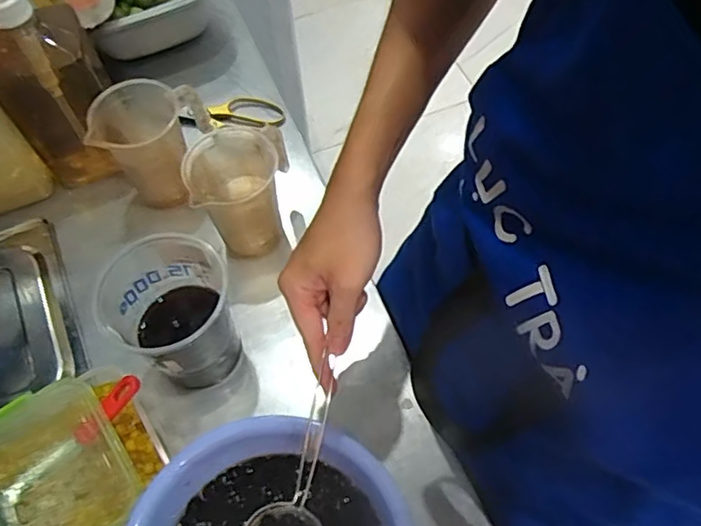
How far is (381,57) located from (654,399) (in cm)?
28.6

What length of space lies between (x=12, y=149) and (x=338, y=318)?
18.17 inches

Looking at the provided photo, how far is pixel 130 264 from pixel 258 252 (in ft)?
0.500

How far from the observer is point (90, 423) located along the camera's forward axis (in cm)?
51.0

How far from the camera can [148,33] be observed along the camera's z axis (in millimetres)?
767

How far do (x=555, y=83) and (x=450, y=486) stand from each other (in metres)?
0.385

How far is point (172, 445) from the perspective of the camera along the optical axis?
1.865 feet

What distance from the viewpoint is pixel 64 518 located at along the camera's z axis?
0.471 m

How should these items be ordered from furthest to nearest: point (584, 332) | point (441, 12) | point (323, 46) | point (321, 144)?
point (323, 46)
point (321, 144)
point (441, 12)
point (584, 332)

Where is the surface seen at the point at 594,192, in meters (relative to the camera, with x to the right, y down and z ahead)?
(0.114, -0.033, 0.278)

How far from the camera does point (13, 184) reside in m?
0.689

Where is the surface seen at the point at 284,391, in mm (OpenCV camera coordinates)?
(-71, 139, 637)

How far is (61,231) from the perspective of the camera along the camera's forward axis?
69.3 cm

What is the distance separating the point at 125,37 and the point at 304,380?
49.1 cm

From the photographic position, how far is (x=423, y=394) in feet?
1.427

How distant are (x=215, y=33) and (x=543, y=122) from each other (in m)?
0.666

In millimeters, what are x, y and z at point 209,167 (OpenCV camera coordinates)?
(-149, -101, 624)

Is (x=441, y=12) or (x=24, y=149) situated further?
(x=24, y=149)

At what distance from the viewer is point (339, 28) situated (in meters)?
1.857

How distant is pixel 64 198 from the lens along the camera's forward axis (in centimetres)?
72.0

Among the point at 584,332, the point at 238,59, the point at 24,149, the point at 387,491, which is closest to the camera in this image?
the point at 584,332

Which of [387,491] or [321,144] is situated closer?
[387,491]

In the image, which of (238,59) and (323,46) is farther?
(323,46)
